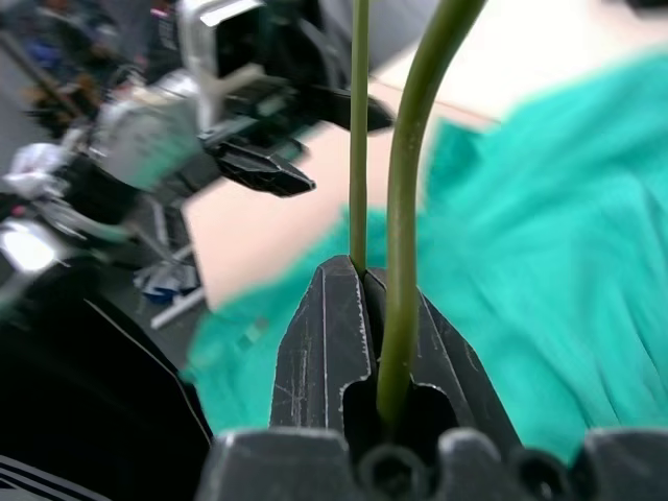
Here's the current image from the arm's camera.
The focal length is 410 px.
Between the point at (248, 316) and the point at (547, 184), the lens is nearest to the point at (547, 184).
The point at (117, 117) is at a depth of 29.7 centimeters.
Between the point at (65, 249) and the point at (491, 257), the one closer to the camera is the point at (491, 257).
